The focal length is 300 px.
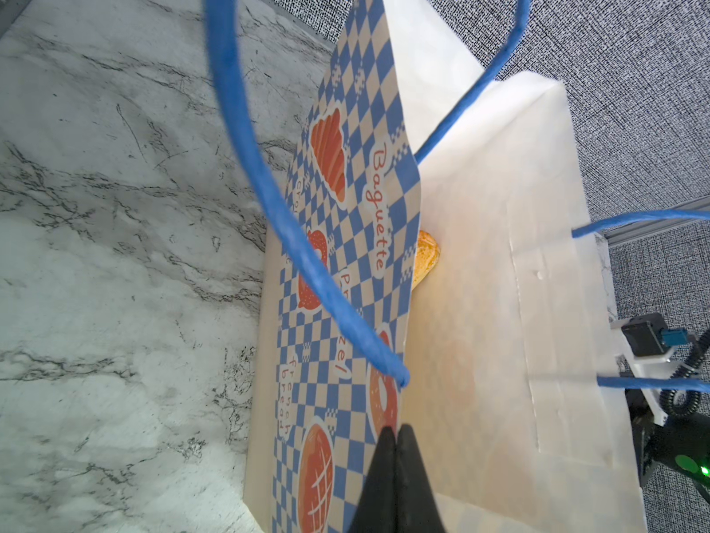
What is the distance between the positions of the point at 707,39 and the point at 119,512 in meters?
0.834

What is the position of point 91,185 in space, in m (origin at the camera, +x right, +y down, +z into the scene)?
(-0.230, -0.066, 0.293)

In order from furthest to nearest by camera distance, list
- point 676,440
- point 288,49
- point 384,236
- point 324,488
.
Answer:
point 288,49 > point 676,440 > point 324,488 > point 384,236

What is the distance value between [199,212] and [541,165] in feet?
1.024

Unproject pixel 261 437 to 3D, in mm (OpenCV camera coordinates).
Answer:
(-77, 134, 258)

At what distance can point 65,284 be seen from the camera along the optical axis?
270 millimetres

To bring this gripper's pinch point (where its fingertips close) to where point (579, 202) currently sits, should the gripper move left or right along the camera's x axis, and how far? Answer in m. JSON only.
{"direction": "right", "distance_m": 0.115}

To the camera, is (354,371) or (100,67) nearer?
(354,371)

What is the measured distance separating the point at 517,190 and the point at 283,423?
20.7cm

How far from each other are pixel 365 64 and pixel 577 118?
58.5 centimetres

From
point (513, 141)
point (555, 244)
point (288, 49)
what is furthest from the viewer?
point (288, 49)

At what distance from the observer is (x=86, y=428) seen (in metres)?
0.255

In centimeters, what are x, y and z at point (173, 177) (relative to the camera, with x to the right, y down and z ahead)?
(-17.9, -8.3, 32.3)

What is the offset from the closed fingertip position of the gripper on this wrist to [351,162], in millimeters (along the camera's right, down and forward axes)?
(-11, -93, 33)

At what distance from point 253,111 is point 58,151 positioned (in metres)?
0.180

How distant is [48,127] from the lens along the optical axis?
29.1 centimetres

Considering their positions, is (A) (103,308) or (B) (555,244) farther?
(A) (103,308)

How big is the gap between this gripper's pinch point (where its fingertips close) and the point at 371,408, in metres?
0.011

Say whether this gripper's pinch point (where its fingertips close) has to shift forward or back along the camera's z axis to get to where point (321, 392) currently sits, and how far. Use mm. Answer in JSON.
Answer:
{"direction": "forward", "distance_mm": 48}

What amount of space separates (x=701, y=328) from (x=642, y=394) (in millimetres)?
589

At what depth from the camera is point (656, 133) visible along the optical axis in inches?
19.15

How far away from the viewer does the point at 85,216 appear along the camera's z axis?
0.286 metres

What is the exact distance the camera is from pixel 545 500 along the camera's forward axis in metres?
0.143

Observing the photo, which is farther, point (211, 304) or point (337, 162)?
point (211, 304)

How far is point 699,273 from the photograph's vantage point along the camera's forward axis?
23.47 inches

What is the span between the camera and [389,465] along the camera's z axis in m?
0.074

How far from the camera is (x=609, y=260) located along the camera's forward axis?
2.331ft
